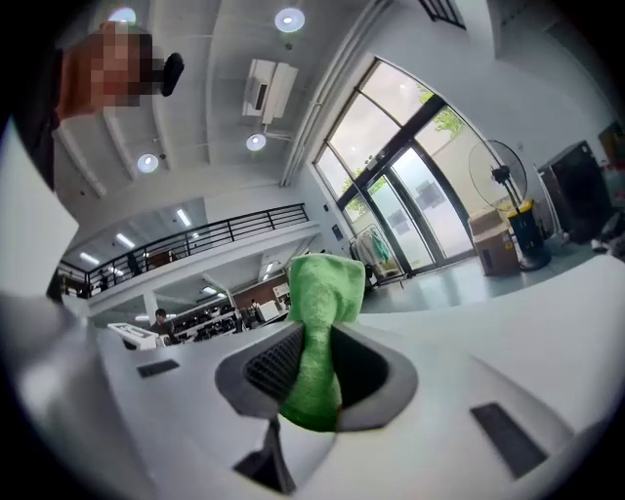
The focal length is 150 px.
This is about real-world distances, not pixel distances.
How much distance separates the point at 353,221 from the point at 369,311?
2.418m

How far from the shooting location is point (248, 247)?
3738 millimetres

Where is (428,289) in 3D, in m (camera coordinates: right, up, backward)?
(1.779, -0.655, -2.019)

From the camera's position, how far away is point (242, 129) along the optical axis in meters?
3.385

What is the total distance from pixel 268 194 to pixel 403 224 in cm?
424.2

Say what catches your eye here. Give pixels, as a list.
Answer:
- cloth (317, 292)

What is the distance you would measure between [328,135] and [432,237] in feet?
12.426

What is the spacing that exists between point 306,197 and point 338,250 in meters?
2.149

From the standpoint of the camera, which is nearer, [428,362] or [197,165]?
[428,362]

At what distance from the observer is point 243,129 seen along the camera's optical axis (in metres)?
3.393

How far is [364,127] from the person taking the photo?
272.1 cm

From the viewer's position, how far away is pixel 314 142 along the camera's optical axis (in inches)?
147.14

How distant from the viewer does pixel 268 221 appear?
4441 mm

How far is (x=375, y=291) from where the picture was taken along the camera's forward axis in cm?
353.4

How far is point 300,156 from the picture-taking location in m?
4.244

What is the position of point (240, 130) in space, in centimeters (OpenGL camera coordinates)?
(-230.6, 354.1, -338.4)

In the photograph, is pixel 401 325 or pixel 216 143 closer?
pixel 401 325
